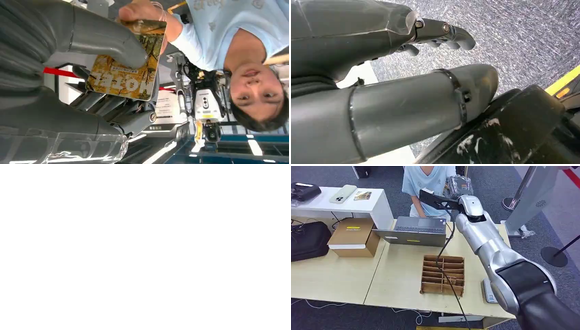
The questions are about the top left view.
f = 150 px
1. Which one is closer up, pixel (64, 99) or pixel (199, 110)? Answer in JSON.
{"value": "pixel (199, 110)"}
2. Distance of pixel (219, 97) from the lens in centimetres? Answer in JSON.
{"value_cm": 171}
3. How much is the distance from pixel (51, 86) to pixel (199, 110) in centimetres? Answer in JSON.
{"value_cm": 338}
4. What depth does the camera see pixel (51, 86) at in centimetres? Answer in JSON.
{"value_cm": 351}
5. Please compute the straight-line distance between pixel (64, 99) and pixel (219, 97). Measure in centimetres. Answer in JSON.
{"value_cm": 322}
